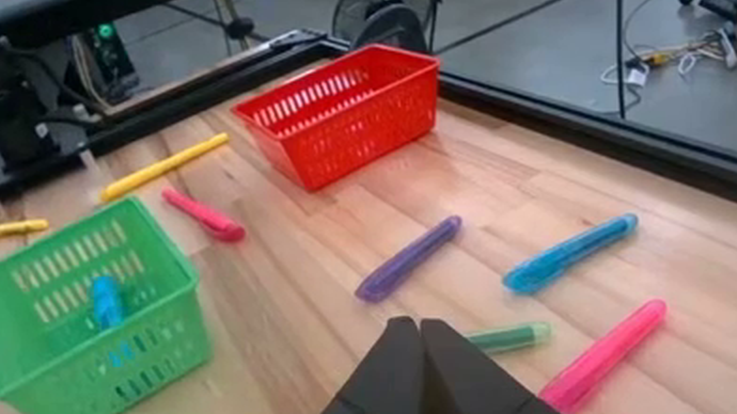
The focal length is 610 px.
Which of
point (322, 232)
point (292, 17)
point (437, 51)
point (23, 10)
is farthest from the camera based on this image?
point (292, 17)

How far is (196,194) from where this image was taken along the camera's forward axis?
1.765ft

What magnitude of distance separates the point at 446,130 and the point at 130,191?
307mm

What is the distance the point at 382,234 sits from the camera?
410 mm

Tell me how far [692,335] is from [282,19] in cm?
501.7

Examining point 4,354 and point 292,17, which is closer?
point 4,354

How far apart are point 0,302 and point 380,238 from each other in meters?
0.247

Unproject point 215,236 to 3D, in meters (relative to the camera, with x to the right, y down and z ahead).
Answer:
(-0.118, 0.023, 0.465)

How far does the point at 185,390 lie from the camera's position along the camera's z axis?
0.326 metres

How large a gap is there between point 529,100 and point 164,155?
0.375 meters

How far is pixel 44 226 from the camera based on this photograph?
563 mm

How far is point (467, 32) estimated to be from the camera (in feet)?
11.856

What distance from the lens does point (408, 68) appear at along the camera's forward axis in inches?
21.02

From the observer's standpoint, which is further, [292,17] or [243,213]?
[292,17]

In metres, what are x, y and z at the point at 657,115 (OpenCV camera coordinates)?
(1.041, -0.327, 2.220)

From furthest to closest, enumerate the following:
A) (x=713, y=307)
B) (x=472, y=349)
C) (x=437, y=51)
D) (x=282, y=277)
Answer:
(x=437, y=51)
(x=282, y=277)
(x=713, y=307)
(x=472, y=349)

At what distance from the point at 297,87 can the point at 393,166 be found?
0.127 meters

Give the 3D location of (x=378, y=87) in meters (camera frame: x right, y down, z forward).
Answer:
(0.009, -0.110, 0.570)

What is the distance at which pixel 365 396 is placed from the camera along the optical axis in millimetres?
72

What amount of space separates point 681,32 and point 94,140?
111.36 inches

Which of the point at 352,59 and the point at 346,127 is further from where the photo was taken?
the point at 352,59

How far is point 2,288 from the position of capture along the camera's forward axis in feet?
1.265

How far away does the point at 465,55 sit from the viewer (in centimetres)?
333.1
